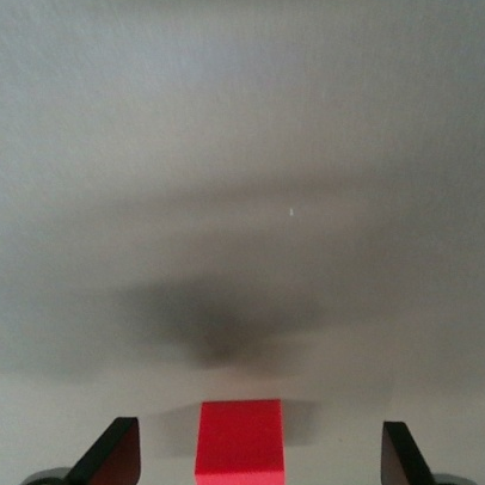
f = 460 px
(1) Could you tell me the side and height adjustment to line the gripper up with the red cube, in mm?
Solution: 9 millimeters left, then 10 millimeters down
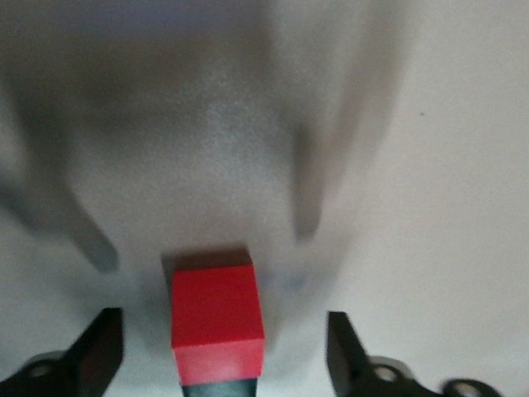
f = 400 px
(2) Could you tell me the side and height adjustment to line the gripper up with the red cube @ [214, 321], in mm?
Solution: 2 millimeters left, then 17 millimeters up
